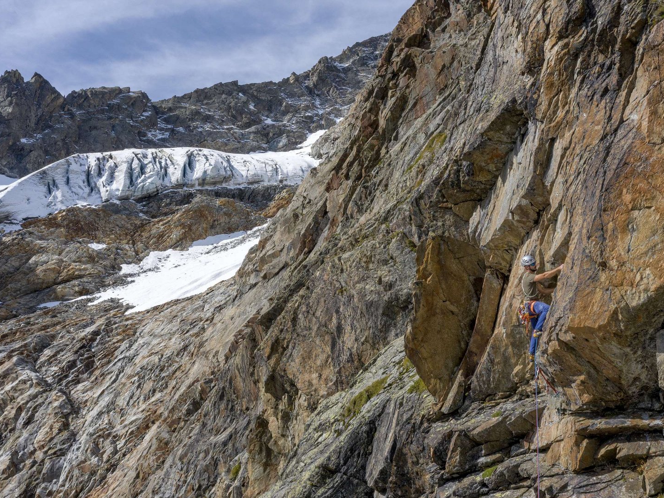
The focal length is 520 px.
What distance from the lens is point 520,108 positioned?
10495 mm

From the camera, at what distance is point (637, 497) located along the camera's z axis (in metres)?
6.43

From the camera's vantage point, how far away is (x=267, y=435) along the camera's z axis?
53.2 ft

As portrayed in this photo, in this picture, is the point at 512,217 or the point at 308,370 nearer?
the point at 512,217

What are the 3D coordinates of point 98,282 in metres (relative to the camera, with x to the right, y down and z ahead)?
(-23.95, 3.48, 52.36)

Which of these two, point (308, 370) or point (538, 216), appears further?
point (308, 370)

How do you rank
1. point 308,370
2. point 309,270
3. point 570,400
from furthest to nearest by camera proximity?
point 309,270
point 308,370
point 570,400

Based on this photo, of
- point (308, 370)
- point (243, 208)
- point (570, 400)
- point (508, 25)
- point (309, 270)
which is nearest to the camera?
point (570, 400)

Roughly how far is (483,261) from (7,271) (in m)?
59.7

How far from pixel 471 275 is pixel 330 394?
5769 mm

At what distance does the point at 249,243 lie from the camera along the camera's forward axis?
5816 centimetres

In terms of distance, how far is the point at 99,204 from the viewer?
75054 mm

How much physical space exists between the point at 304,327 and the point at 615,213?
1069 centimetres

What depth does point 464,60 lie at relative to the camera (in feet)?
66.1

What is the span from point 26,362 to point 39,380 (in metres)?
3.13

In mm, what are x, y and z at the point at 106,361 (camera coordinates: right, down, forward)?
(-13962, 6954, 31603)

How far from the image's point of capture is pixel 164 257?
204ft

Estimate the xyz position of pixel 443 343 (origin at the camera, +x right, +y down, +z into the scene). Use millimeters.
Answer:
(2285, 1940, 10669)

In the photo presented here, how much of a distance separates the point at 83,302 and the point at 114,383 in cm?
2182

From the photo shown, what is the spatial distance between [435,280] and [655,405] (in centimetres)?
483

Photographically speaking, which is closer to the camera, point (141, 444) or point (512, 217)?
point (512, 217)

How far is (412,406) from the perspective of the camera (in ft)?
35.3

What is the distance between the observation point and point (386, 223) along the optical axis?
16.4 metres
